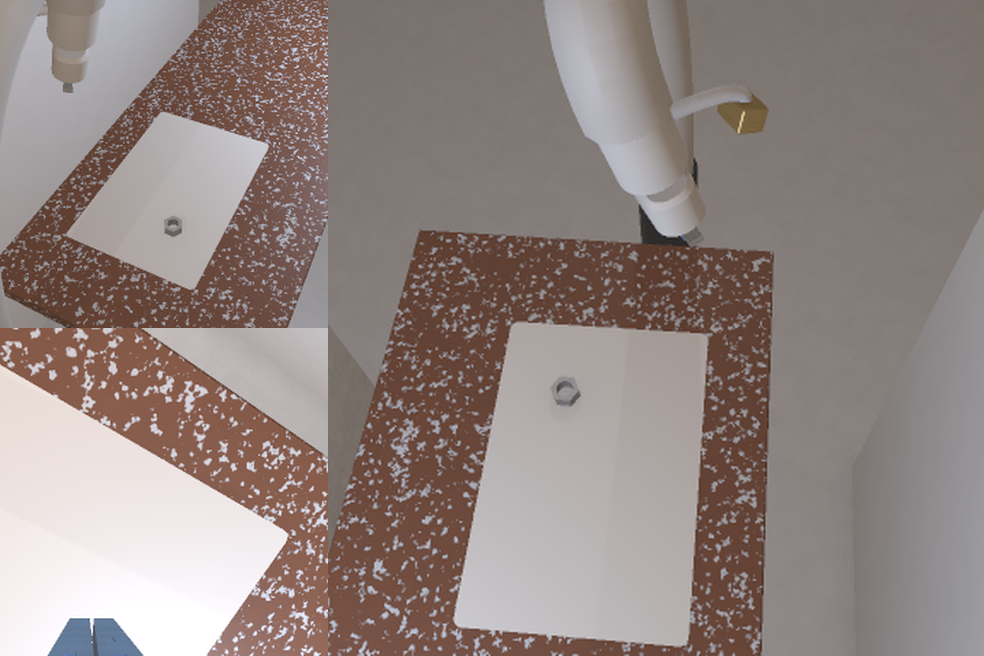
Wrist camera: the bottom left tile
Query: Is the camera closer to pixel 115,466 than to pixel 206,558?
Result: yes
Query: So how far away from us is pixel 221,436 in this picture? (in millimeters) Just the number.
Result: 474
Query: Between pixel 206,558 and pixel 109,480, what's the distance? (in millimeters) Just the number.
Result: 131
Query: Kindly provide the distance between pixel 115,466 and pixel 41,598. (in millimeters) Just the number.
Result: 138
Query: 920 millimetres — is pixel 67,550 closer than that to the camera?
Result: yes
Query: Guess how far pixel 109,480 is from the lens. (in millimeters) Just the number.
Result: 446
